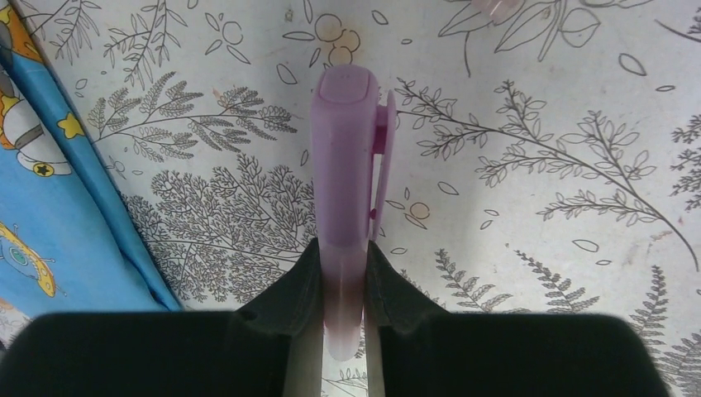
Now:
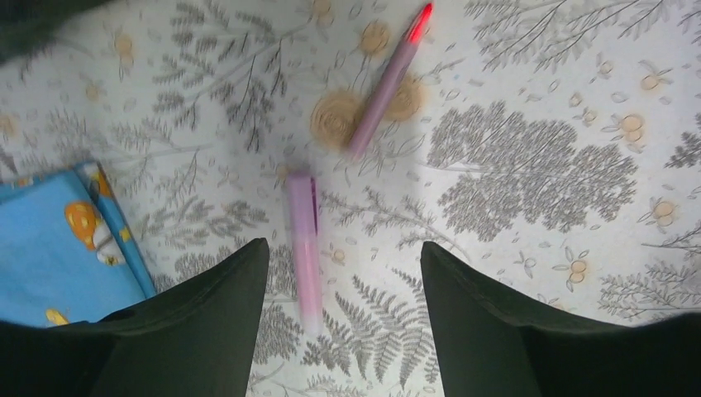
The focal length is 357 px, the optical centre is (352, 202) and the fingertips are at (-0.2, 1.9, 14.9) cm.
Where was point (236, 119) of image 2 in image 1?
out of view
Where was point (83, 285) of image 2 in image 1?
[22, 199]
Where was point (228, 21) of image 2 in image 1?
out of view
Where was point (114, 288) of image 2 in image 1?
[55, 212]
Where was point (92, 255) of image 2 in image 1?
[11, 157]
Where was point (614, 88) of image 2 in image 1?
out of view
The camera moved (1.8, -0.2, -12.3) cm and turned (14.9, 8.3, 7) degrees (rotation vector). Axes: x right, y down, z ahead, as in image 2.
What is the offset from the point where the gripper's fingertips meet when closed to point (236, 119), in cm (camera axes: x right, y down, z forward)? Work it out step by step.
Match in image 1: out of view, so can't triangulate
Depth ≈ 24.1 cm
Right of the camera = (x - centre x) × depth / focal length = (236 - 352) × 24.1 / 357 = -7.8 cm
Down from the camera = (y - centre y) × depth / focal length = (119 - 202) × 24.1 / 357 = -5.6 cm
Offset = (right, down, depth) - fingertips = (-7.8, -5.6, 24.1) - (-0.2, 1.9, 14.9) = (-7.6, -7.5, 9.2) cm
Between the fingers? no
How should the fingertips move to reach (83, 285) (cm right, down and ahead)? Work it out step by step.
Match in image 1: (22, 199)
Lens distortion: small
Corrected for the turn = (22, 199) rotated by (-14.9, -8.3, -7) degrees = (-103, 356)
Shift in x = -103 - 83 = -186 px
Pixels from centre = -103 - 352 = -455 px
Depth = (focal length × move right - pixels from centre × move ahead) / shift = (357 × 1.8 - (-455) × (-12.3)) / (-186) = (642.6 - 5596.5) / (-186) = -4953.9 / (-186) = 26.6 cm
Right of the camera ≈ -20.4 cm
Down from the camera ≈ 6.3 cm
Offset = (right, down, depth) - fingertips = (-20.4, 6.3, 26.6) - (-0.2, 1.9, 14.9) = (-20.2, 4.4, 11.7) cm
Between the fingers? no
